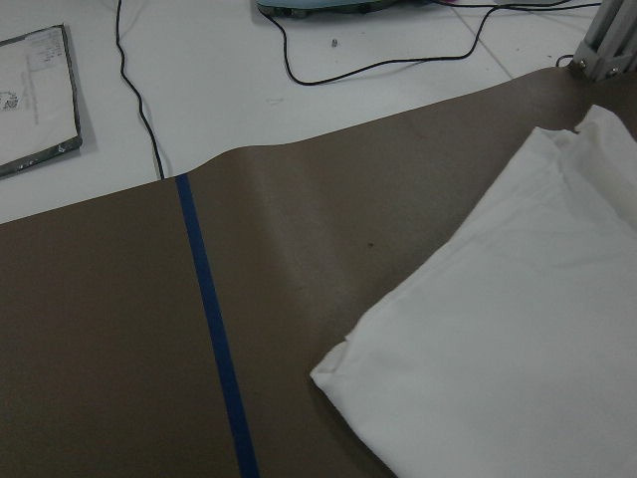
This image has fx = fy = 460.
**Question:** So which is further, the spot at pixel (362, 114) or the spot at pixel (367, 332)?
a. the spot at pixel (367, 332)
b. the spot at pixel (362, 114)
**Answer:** b

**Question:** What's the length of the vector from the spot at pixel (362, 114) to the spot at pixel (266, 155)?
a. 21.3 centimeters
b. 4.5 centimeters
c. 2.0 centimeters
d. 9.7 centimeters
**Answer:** a

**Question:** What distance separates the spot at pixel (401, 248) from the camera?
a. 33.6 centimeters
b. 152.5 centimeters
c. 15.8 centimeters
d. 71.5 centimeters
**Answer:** a

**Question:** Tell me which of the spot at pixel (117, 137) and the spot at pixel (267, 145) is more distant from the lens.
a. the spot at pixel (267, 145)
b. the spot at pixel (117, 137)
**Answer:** b

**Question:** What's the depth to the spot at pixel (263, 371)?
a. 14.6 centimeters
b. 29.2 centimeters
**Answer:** b

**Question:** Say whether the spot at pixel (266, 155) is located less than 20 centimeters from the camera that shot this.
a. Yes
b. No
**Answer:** b

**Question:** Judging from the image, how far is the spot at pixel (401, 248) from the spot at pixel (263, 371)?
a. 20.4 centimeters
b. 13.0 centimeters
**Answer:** b

